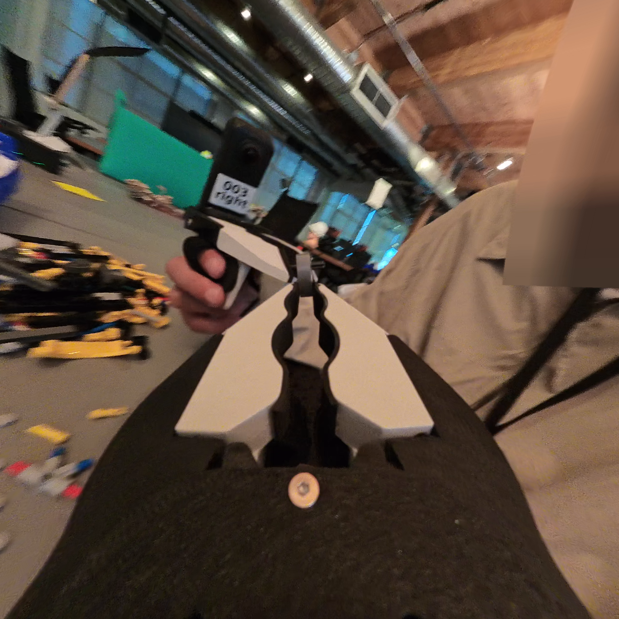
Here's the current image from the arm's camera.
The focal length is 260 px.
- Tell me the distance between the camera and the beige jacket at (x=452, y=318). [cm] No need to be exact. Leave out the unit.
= 32
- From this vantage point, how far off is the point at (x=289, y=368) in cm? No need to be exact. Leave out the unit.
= 34
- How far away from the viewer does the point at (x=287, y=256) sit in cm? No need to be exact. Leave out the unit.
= 18
